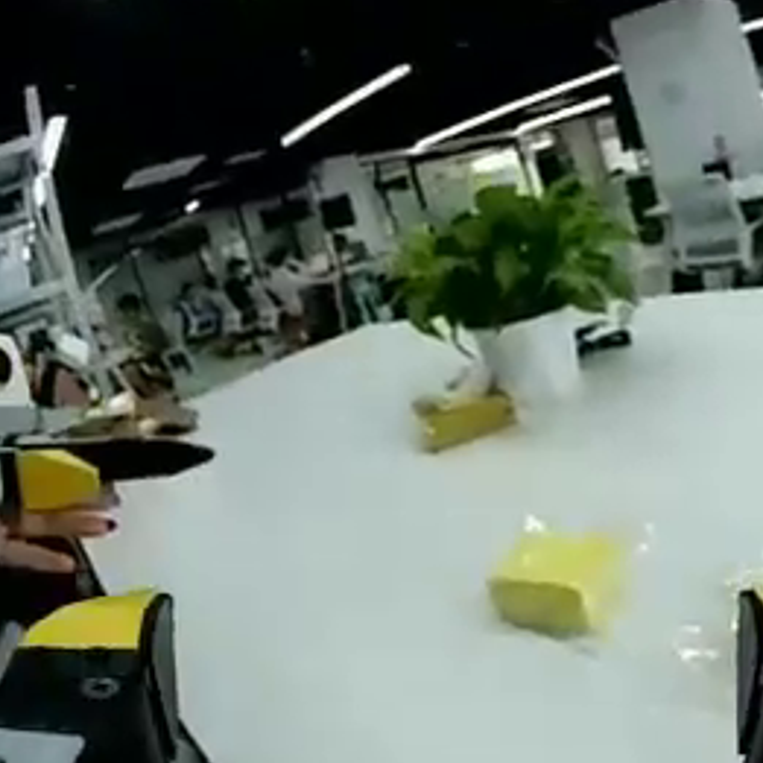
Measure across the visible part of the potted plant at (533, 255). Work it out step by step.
Actual size ≈ 27.6 cm
Edge pixels: (473, 339), (582, 187)
Size in the image = √((582 - 473)² + (339 - 187)²) = 187 px
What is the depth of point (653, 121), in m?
5.507
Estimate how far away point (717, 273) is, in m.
3.461
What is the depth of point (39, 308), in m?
2.025
